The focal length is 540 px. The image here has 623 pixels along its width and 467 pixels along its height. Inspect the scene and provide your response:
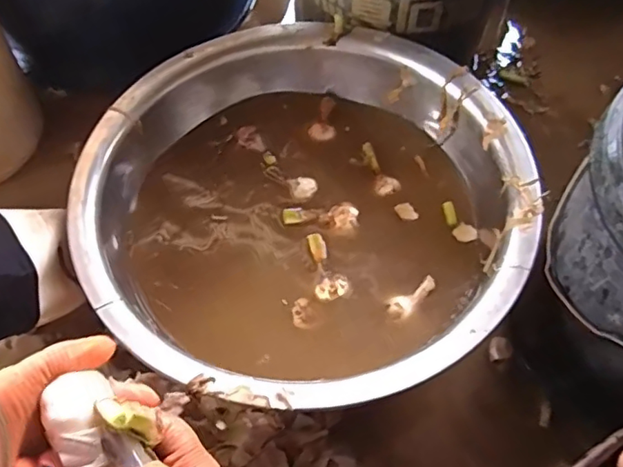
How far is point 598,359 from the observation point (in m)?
0.598

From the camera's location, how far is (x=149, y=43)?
1.127 m

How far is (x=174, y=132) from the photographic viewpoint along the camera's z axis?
84.0 centimetres

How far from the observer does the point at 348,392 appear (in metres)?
0.536

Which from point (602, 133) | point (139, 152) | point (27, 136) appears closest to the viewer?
point (602, 133)

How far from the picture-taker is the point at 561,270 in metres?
0.595

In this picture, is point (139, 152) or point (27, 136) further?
point (27, 136)

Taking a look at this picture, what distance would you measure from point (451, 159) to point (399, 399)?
0.357 metres

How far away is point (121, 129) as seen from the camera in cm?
74.7

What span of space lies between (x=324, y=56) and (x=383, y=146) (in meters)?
0.166

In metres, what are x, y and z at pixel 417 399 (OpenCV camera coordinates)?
(0.137, 0.216, 0.704)

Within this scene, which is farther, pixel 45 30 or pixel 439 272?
pixel 45 30

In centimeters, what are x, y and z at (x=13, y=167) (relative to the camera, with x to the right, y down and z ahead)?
(-50.3, -11.0, 90.4)

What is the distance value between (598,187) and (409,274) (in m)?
0.279

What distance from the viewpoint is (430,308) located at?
686 mm

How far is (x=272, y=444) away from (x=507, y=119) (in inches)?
19.96

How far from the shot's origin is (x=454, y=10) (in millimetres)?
841

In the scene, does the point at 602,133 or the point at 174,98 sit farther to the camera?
the point at 174,98

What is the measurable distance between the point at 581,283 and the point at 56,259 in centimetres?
59.0

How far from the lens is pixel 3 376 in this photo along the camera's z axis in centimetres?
36.5

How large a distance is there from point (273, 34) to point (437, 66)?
24.9 centimetres

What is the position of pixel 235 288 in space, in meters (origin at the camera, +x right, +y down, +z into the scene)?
(-0.102, 0.075, 0.726)

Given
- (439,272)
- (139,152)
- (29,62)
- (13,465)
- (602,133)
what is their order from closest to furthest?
(13,465) → (602,133) → (439,272) → (139,152) → (29,62)
